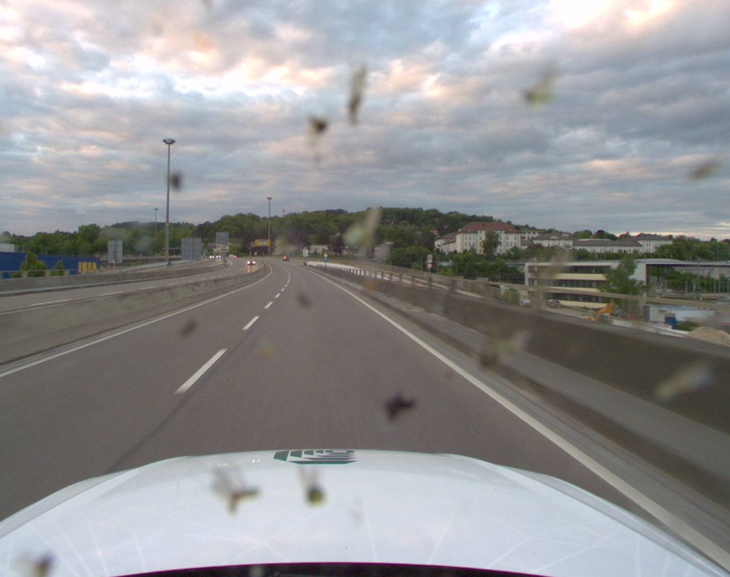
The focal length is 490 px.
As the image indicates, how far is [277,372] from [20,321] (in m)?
5.84

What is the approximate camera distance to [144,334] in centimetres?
1064

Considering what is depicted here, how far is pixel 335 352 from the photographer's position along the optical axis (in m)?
8.70

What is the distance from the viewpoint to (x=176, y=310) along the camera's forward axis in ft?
54.8

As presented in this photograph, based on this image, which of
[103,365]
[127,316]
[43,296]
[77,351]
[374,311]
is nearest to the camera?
[103,365]

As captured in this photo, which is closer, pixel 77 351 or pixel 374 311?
pixel 77 351

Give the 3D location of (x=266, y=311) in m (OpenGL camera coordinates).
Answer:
(-3.31, -0.76, -16.14)

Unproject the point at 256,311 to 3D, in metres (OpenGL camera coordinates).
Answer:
(-3.61, -0.76, -15.99)

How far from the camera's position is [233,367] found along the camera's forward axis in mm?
7295

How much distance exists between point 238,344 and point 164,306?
9239mm

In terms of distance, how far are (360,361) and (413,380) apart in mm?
1425

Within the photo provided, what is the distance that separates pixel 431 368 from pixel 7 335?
7645 millimetres

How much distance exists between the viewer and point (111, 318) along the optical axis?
1277cm

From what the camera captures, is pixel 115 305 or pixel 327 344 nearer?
pixel 327 344

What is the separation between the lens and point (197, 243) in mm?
75519

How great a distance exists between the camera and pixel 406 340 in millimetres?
10101

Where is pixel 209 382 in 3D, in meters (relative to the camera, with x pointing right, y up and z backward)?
(-2.06, -1.21, -6.35)

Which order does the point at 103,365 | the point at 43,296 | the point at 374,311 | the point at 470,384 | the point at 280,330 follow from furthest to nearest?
the point at 43,296, the point at 374,311, the point at 280,330, the point at 103,365, the point at 470,384

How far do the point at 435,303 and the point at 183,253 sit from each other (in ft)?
227

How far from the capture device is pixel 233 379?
6.58 m

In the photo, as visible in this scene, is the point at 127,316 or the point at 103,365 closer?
the point at 103,365

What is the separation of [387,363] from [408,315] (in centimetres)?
595

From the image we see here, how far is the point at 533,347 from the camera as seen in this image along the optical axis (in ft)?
25.0
